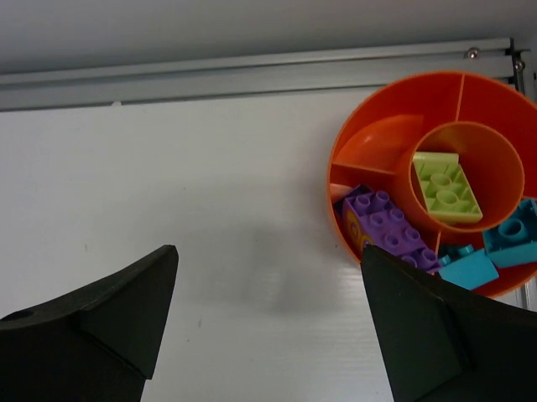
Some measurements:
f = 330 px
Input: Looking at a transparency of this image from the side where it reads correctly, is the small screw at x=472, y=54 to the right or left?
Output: right
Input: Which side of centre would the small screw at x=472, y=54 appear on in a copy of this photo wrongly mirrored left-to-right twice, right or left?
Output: right
